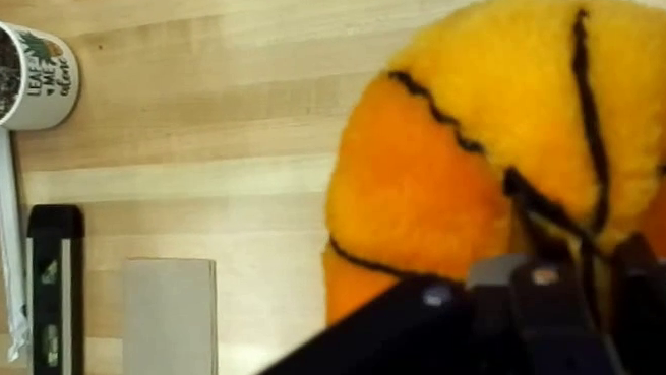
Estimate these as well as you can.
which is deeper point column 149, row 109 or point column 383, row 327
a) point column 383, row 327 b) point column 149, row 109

b

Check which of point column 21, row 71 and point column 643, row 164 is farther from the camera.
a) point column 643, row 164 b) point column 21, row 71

b

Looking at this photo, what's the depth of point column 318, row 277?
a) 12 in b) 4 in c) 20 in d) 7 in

c

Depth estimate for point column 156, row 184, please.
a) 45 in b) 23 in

b

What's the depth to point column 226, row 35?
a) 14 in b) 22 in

b

